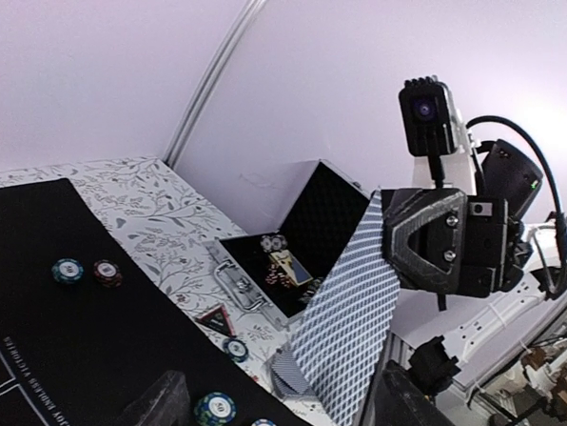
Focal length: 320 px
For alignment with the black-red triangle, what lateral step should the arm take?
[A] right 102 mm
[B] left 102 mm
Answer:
[B]
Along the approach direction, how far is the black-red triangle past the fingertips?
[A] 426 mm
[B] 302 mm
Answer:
[B]
